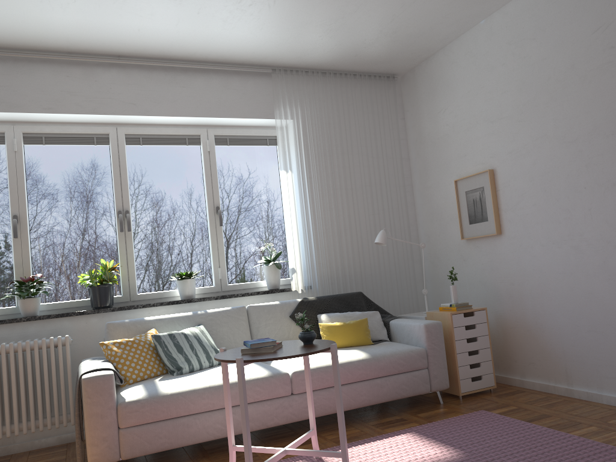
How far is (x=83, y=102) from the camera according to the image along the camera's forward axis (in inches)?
163

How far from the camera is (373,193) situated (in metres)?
5.03

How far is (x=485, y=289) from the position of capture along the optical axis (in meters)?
4.44

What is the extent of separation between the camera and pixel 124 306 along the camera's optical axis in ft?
13.4

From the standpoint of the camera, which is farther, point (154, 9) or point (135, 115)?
point (135, 115)

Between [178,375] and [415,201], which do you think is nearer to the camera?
[178,375]

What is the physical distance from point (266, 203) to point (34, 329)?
217 centimetres

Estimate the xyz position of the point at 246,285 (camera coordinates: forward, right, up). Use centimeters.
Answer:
(474, -54, -40)

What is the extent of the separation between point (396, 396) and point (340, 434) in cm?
125

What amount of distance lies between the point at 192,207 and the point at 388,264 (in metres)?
1.87

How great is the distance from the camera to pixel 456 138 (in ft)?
15.3

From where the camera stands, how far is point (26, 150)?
4190 mm

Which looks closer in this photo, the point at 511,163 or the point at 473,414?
the point at 473,414

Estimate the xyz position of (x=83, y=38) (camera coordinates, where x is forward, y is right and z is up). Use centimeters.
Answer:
(388, -163, 147)

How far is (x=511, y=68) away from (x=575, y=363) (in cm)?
220

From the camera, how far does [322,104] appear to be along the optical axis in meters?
4.88

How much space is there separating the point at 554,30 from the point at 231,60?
98.6 inches

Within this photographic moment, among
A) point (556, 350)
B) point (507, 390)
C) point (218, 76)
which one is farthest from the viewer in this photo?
point (218, 76)

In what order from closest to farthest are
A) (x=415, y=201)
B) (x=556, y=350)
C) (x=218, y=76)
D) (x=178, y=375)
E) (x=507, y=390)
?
(x=178, y=375)
(x=556, y=350)
(x=507, y=390)
(x=218, y=76)
(x=415, y=201)

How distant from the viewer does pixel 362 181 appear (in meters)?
4.98

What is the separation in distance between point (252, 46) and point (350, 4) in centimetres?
92

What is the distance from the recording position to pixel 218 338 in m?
3.97

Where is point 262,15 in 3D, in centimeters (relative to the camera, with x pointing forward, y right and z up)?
(381, -32, 161)
